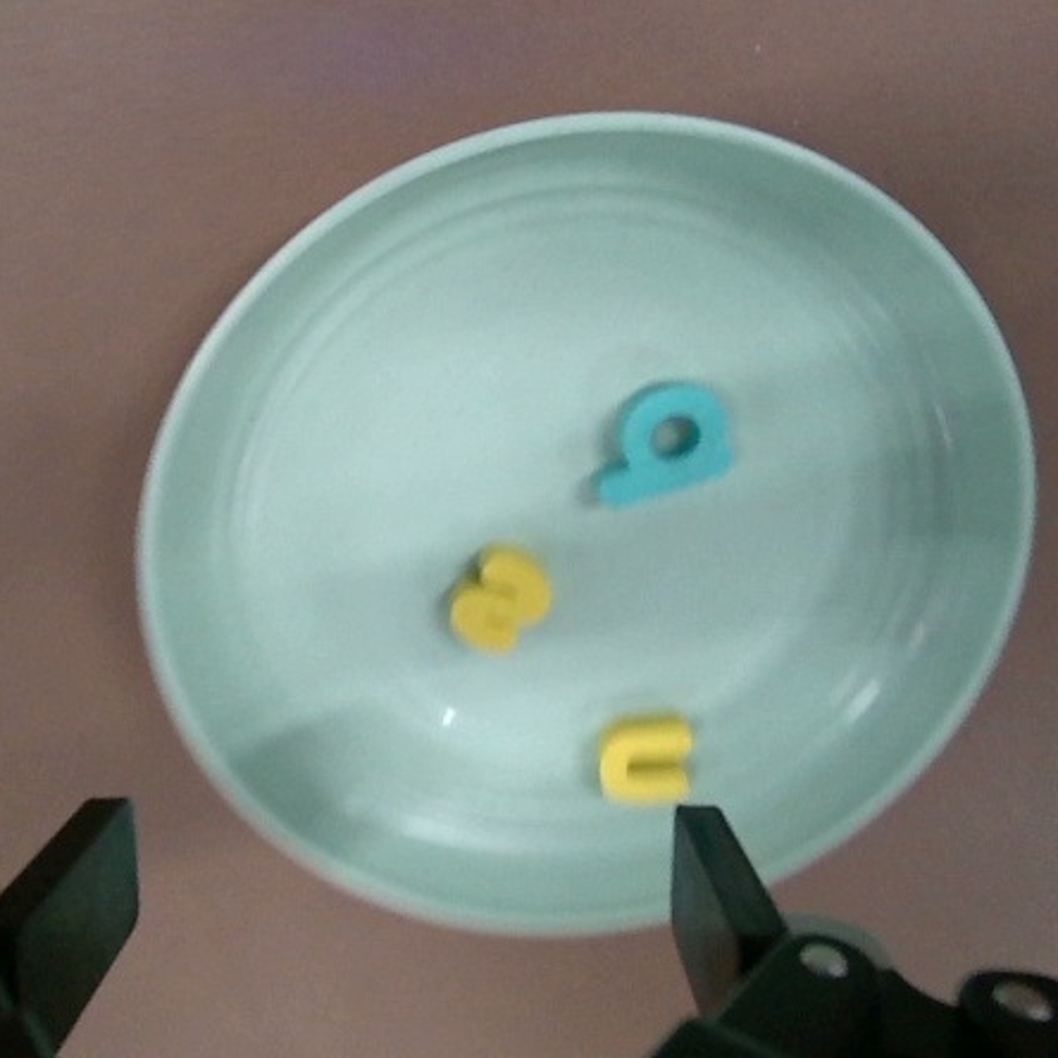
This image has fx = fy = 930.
Confirm or deny: the green plate is wider than 30 cm. No.
